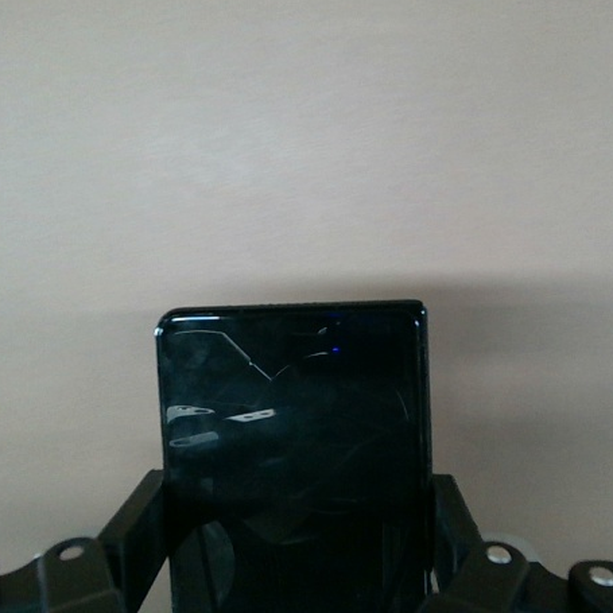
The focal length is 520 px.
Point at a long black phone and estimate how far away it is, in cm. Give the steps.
Pixel: (295, 414)
Opposite edges: (165, 465), (429, 456)
Size in the image = √((429 - 165)² + (465 - 456)²) = 264 px
Real size ≈ 6.9 cm
Depth = focal length × real size / size in the image = 520 × 6.9 / 264 = 13.6 cm
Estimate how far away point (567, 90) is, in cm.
19.5
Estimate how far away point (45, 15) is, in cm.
19.6
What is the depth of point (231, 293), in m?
0.207
